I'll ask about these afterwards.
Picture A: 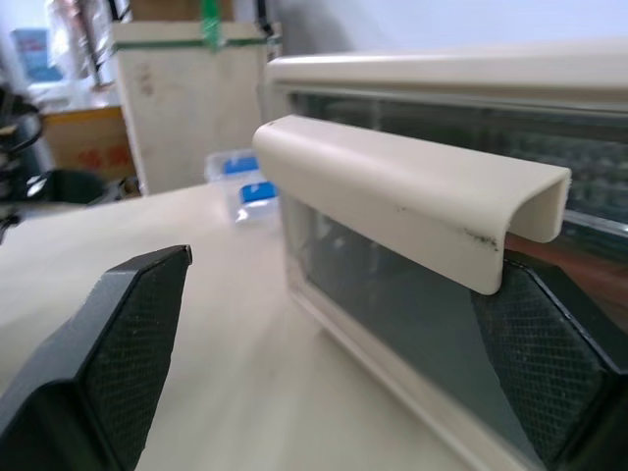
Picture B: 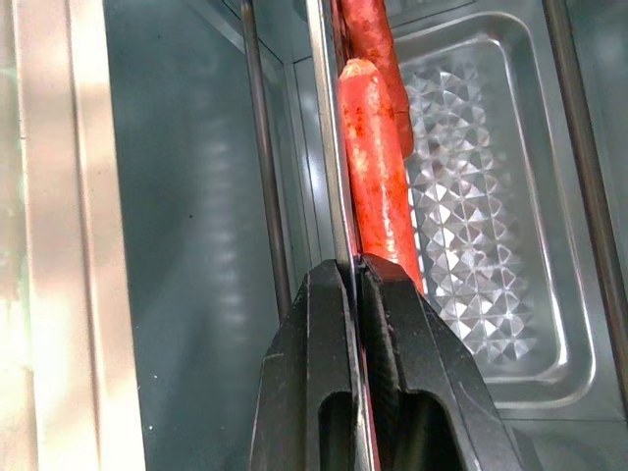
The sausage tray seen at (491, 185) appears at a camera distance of 0.241 meters.
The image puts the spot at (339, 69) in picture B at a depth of 0.107 meters.
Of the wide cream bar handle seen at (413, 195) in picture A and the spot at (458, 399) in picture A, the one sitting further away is the spot at (458, 399) in picture A.
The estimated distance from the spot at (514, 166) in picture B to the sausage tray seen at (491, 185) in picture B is 0.019 meters.
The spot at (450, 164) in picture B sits 0.248 meters from the camera.
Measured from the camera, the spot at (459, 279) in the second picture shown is 0.239 meters away.
